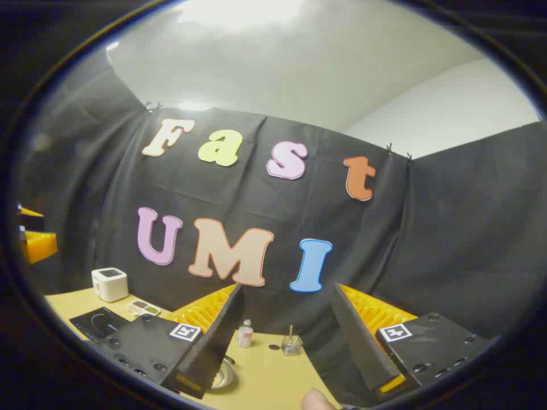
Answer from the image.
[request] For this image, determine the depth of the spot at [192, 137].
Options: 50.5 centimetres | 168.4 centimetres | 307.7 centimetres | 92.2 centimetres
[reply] 92.2 centimetres
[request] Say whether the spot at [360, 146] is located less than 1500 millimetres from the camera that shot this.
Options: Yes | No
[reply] Yes
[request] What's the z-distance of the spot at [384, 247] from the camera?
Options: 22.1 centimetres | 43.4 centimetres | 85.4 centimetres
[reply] 85.4 centimetres
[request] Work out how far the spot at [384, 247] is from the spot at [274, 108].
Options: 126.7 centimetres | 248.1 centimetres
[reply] 248.1 centimetres
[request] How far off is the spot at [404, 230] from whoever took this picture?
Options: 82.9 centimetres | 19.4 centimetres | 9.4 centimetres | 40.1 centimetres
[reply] 82.9 centimetres
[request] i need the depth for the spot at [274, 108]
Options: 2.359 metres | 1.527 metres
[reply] 2.359 metres
